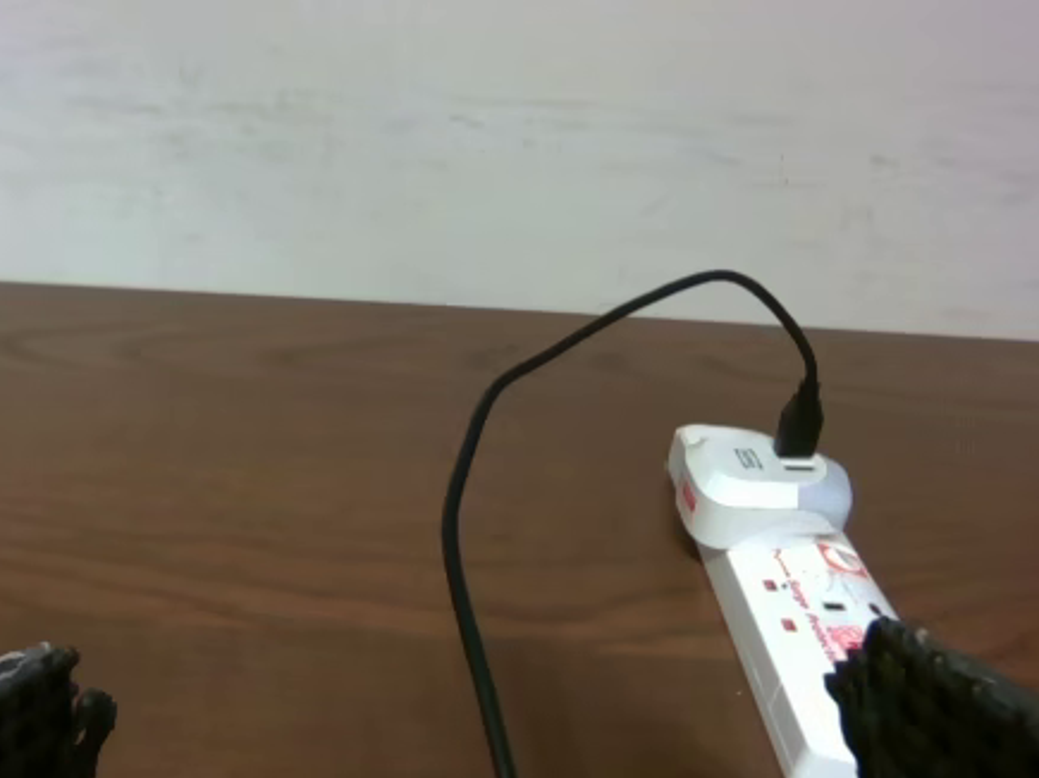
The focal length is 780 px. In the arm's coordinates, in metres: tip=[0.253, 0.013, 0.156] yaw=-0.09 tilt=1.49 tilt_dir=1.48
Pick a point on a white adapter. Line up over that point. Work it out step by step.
White adapter: pixel (763, 504)
Where the gripper would land: below the image
Error right in the image ≈ 0.149 m
Error up in the image ≈ 0.222 m
Image right, in the arm's axes = (cos(yaw), sin(yaw)) = (cos(-0.09), sin(-0.09)) = (0.996, -0.090)
Image up, in the arm's axes = (-sin(yaw), cos(yaw)) = (0.090, 0.996)
Move = error right × image right + error up × image up = 0.149 × (0.996, -0.090) + 0.222 × (0.090, 0.996) = (0.168, 0.208) m
Goal = tip + move = (0.253, 0.013) + (0.168, 0.208) = (0.421, 0.221) m
Length of the move = √(0.168² + 0.208²) = 0.267 m
Already lined up (within 0.02 m)? 0.267 ≥ 0.02, so no
